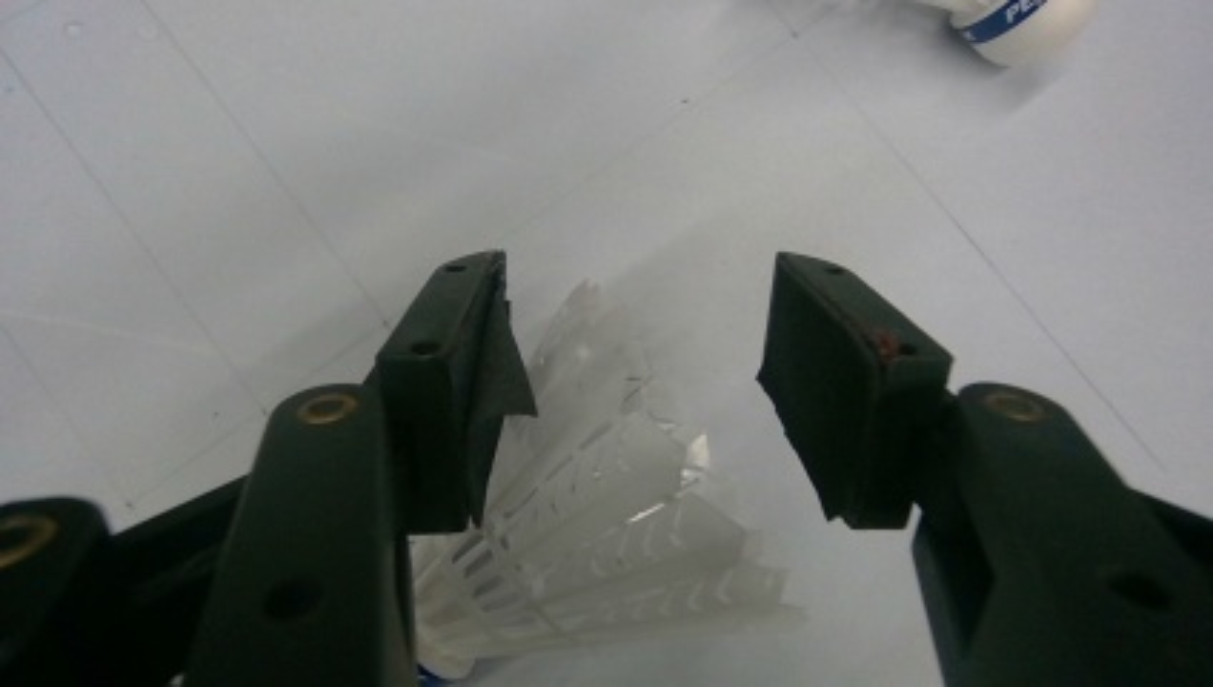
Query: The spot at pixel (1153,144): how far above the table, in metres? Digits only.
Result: 0.000
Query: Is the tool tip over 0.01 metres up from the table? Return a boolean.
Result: true
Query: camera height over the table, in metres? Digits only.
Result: 0.134
